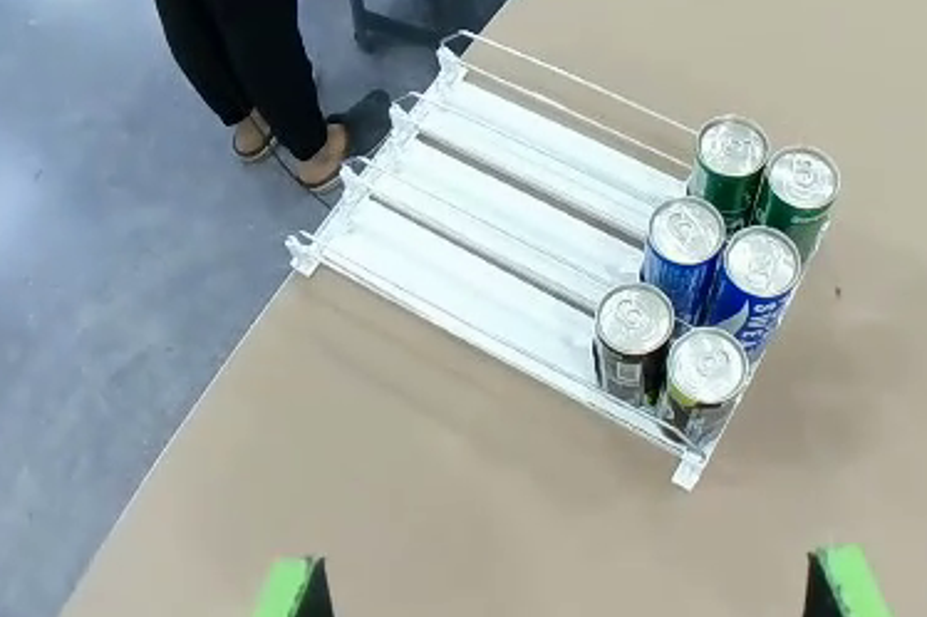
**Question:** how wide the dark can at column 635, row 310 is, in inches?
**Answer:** About 1.8 inches.

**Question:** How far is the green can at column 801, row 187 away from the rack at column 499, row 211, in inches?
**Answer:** About 10.5 inches, straight-line.

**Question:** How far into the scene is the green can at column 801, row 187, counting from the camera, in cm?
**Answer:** The green can at column 801, row 187 sits about 59.6 centimeters away.

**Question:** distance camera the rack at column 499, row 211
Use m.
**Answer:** 0.749 meters.

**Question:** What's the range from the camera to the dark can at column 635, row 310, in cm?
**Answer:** About 58.3 centimeters.

